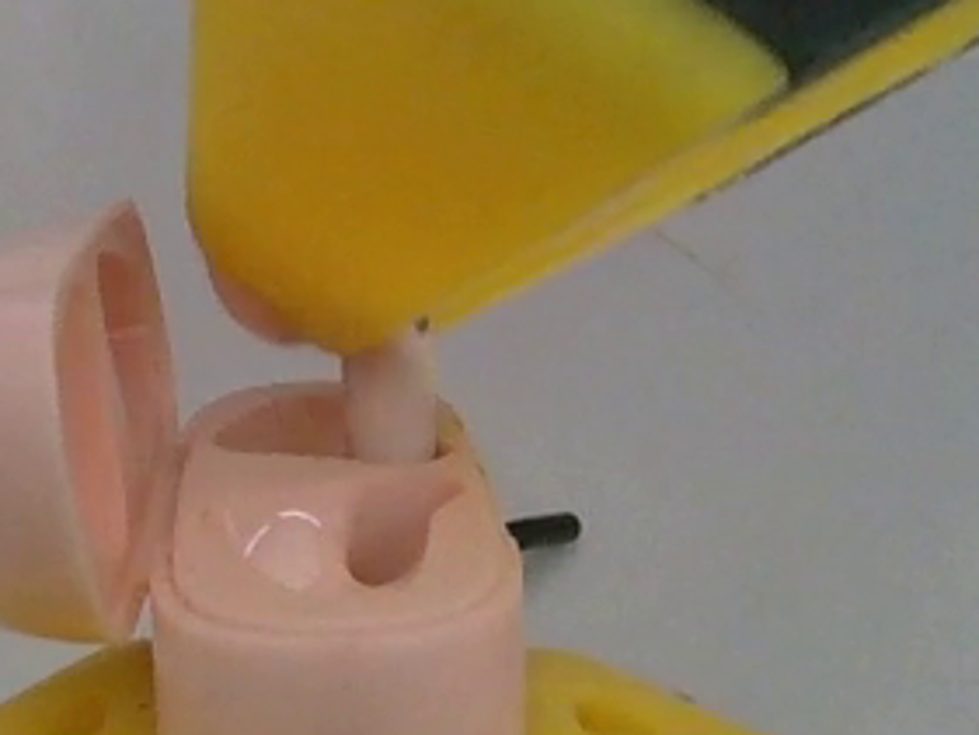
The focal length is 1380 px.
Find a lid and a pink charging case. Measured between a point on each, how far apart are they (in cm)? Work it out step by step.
Lid: pixel (5, 388), depth ≈ 6.9 cm
Pink charging case: pixel (332, 593), depth ≈ 7.0 cm
Offset across the image ≈ 2.0 cm
Depth offset = 7.0 − 6.9 = 0.1 cm
Distance = √(offset across the image² + depth offset²) = √(2.0² + 0.1²) = 2.0 cm
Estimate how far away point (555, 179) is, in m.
0.07
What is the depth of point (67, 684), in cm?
8.2
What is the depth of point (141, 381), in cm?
9.1
